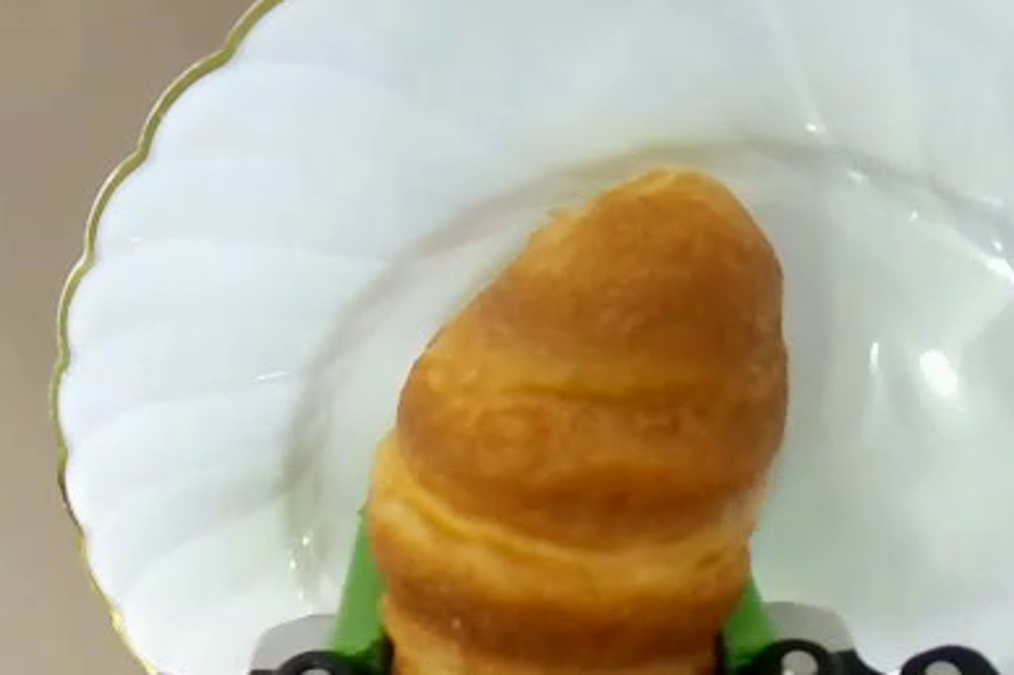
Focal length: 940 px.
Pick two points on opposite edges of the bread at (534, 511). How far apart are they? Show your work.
Real size ≈ 4.6 cm
Edges: (371, 476), (749, 559)
Size in the image = √((749 − 371)² + (559 − 476)²) = 387 px
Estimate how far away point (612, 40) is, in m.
0.109
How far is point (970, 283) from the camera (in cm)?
12.0
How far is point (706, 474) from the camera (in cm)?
10.0
